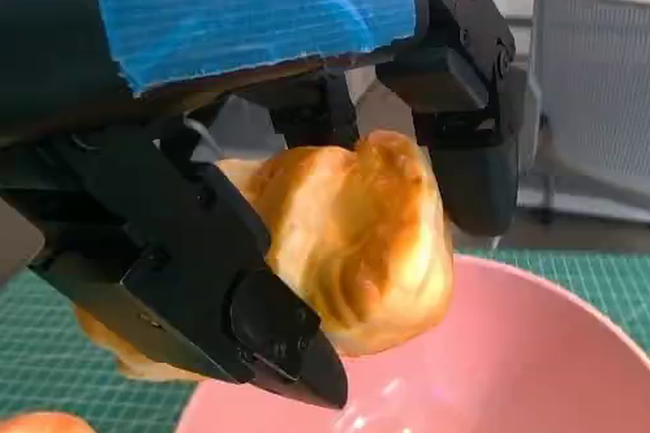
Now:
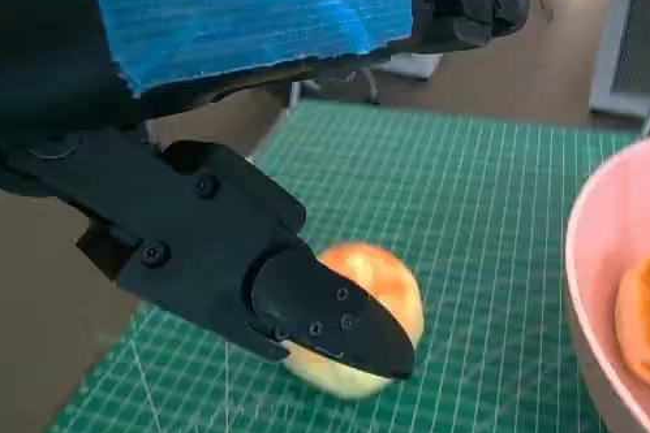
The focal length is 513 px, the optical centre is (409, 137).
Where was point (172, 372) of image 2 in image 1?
out of view
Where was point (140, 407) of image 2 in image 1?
out of view
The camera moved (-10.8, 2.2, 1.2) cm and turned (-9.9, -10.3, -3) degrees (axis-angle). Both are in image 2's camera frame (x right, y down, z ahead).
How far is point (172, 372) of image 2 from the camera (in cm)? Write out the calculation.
Match in image 1: out of view, so can't triangulate
Depth by eye ≈ 27.1 cm
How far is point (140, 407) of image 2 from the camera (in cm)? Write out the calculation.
Match in image 1: out of view, so can't triangulate
Depth by eye ≈ 25.6 cm
